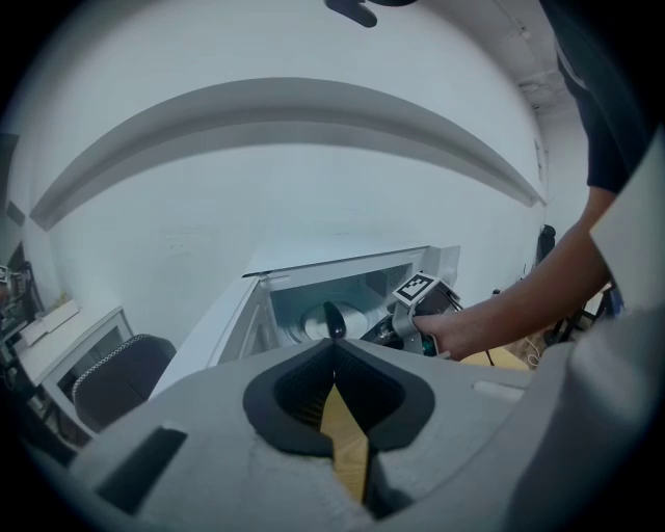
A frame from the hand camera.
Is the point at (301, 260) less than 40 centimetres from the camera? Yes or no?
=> Yes.
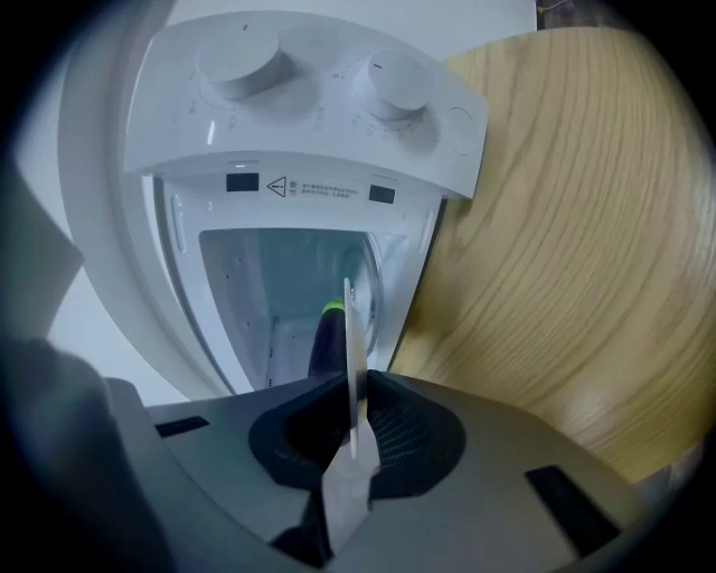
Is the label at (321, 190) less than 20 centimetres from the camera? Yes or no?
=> Yes.
